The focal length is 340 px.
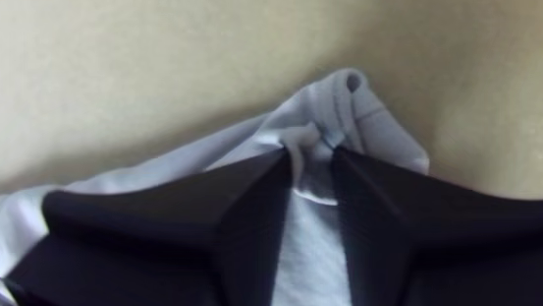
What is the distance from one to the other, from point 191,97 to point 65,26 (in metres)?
0.078

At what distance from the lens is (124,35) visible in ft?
0.412

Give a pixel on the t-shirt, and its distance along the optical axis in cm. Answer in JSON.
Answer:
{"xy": [387, 138], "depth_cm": 10.4}

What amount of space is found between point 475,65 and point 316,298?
108 millimetres

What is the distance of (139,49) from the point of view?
4.93 inches

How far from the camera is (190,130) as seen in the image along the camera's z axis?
12.6cm

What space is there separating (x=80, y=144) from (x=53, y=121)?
2.0cm

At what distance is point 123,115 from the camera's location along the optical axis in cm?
13.0

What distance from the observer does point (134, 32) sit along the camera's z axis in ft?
0.409

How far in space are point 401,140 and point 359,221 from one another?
0.129 feet

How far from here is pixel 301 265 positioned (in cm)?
12.3

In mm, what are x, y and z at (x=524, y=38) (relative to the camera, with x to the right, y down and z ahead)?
(99, -39, 99)

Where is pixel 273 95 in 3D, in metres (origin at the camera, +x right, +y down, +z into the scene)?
(0.001, -0.020, 0.119)

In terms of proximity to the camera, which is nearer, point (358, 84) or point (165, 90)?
point (358, 84)

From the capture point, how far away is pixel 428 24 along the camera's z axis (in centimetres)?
10.5

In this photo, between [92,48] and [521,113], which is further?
[92,48]

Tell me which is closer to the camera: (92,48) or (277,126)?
(277,126)

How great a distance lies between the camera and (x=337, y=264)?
12.0cm
